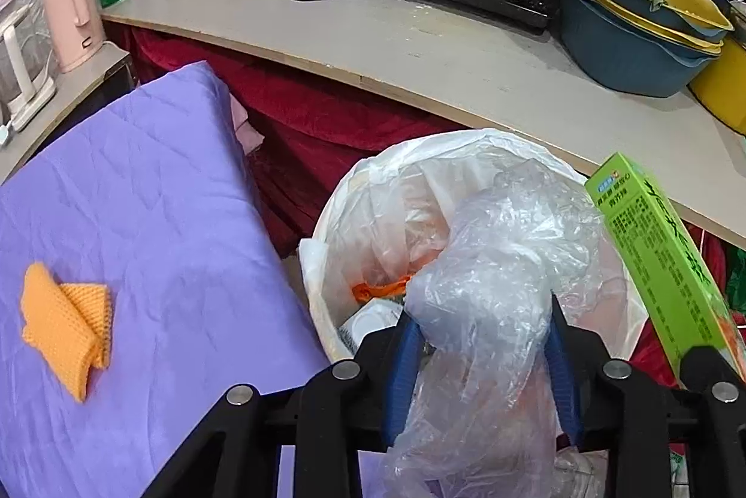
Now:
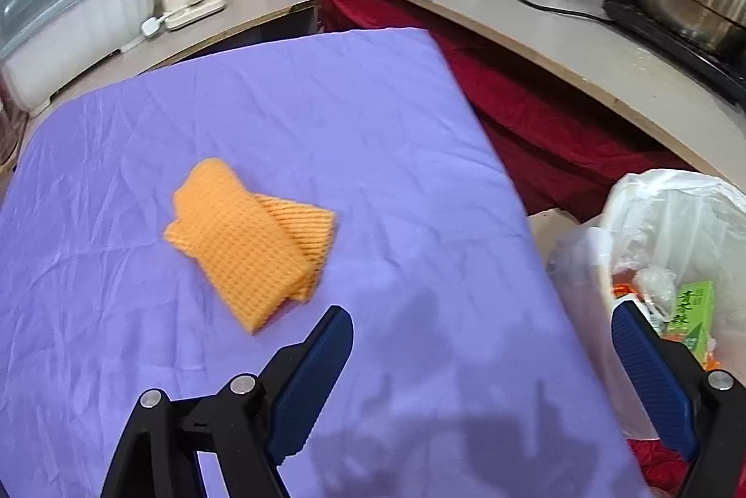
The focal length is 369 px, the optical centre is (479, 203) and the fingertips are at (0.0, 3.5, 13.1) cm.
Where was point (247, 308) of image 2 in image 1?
[71, 383]
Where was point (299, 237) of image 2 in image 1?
[87, 314]
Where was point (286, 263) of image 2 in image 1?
[79, 340]
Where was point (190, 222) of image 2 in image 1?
[32, 322]
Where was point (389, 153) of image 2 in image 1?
[152, 210]
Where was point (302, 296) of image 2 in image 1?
[100, 364]
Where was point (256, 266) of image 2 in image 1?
[66, 348]
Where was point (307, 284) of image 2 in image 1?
[100, 353]
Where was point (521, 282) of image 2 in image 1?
[253, 310]
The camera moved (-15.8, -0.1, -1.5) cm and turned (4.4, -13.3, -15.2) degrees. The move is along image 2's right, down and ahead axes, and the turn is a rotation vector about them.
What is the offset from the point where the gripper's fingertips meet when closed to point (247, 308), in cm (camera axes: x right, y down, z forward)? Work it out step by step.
In image 1: (71, 383)
Lens distortion: too large to triangulate
Depth by eye ≈ 19.2 cm
Right of the camera ≈ -14.6 cm
Down from the camera ≈ 6.6 cm
From the fingertips = (right, down, depth) - fingertips = (-14.6, 6.6, 19.2) - (0.0, 3.5, 13.1) = (-14.6, 3.1, 6.1) cm
Between the fingers? no
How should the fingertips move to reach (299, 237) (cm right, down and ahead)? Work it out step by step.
In image 1: (87, 314)
Lens distortion: too large to triangulate
Depth by eye ≈ 23.4 cm
Right of the camera ≈ -12.5 cm
Down from the camera ≈ 2.4 cm
From the fingertips = (right, down, depth) - fingertips = (-12.5, 2.4, 23.4) - (0.0, 3.5, 13.1) = (-12.5, -1.1, 10.3) cm
Between the fingers? no
